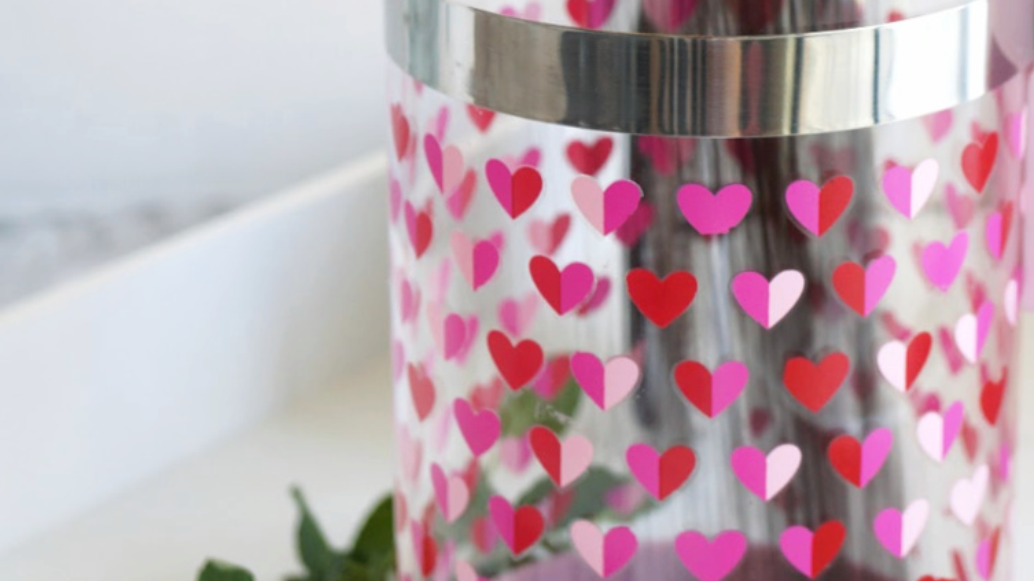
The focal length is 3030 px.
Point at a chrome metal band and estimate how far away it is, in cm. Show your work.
Position in the image: (707, 62)
Endpoints: (386, 0), (1030, 18)
Span in pixels = sqrt((1030 - 386)^2 + (18 - 0)^2) = 644 px
Real span ≈ 9.5 cm
Depth = focal length * real span / span in pixels = 3030 * 9.5 / 644 = 44.7 cm
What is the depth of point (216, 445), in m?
0.618
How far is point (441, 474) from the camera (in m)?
0.478
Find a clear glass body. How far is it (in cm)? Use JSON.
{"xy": [703, 289], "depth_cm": 45.6}
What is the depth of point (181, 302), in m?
0.607
